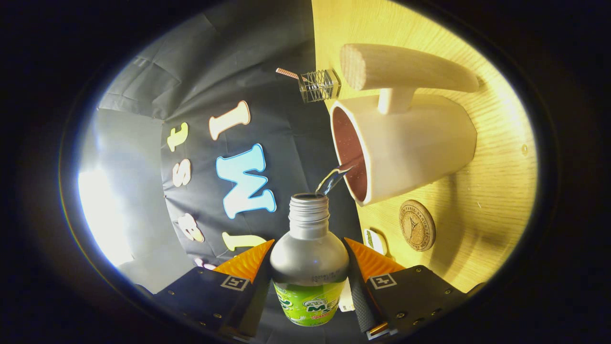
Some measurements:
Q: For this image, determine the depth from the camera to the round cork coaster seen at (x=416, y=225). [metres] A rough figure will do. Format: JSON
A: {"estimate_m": 0.16}
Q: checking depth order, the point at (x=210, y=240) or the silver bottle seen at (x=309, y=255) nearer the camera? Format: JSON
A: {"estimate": "silver bottle seen at (x=309, y=255)"}
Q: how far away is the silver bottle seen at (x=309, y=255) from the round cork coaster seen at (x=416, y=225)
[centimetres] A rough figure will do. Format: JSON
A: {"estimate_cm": 16}
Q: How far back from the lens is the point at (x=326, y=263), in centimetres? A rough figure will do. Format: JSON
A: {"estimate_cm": 9}
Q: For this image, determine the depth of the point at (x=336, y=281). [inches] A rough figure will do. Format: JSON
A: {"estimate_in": 4}
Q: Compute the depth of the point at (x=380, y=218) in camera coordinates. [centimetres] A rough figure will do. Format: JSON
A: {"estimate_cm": 31}
